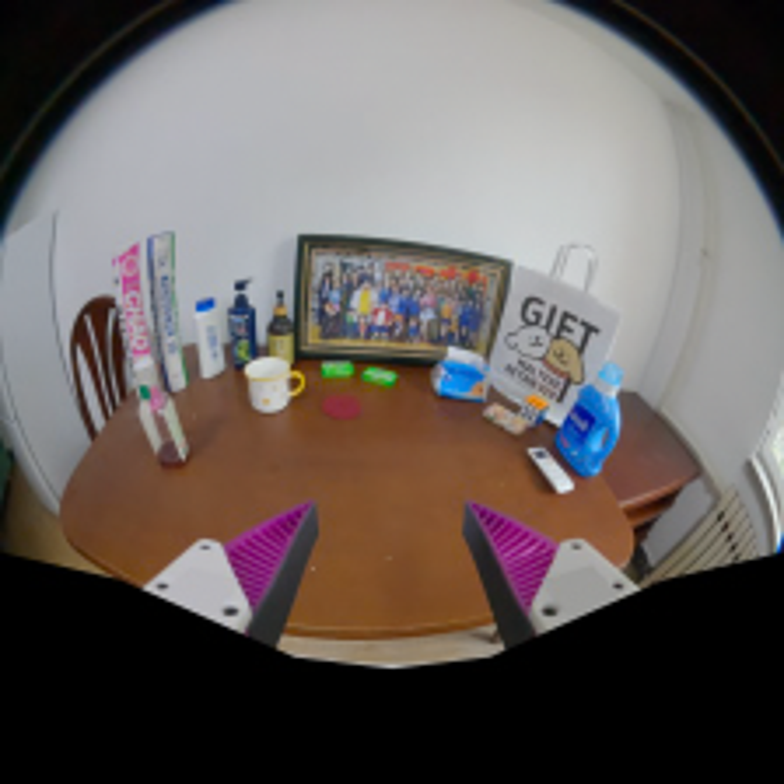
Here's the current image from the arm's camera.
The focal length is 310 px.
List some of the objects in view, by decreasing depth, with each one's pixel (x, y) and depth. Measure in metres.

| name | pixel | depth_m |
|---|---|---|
| framed group photo | [358, 299] | 0.793 |
| green small box | [330, 369] | 0.763 |
| green small box | [379, 376] | 0.758 |
| blue tissue pack | [456, 376] | 0.752 |
| red round coaster | [341, 407] | 0.664 |
| dark blue pump bottle | [239, 316] | 0.657 |
| white gift bag | [554, 341] | 0.655 |
| white remote control | [540, 456] | 0.594 |
| white mug | [267, 379] | 0.568 |
| blue detergent bottle | [589, 432] | 0.537 |

